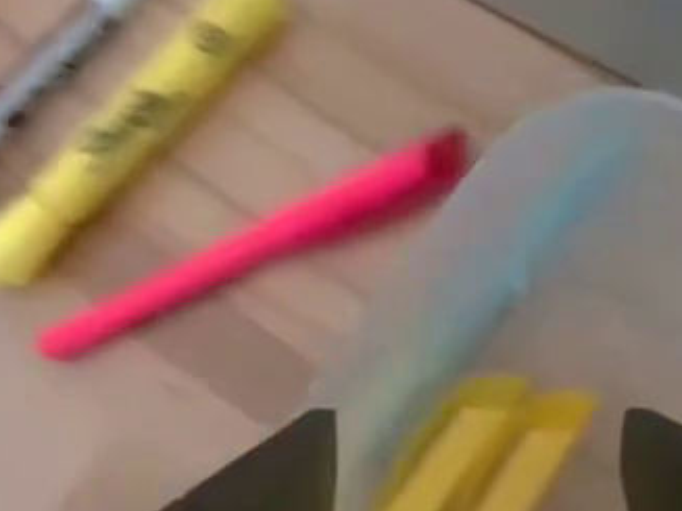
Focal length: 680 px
need to line up on the pink marker, how much each way
Move the gripper 0.057 meters to the left and 0.009 meters up.
Measure the sideways offset of the yellow highlighter from the jaws.
Just about 0.097 meters to the left.
Question for the scene: gripper goes 0.2 meters ahead in its facing direction — is the pink marker still beyond it? Return a boolean.
False
In gripper-forward terms, how far away is the yellow highlighter from the tips?
Estimated 0.109 meters.
From the camera's perspective on the wrist, up or down to point at the yellow highlighter?
I'd say up.
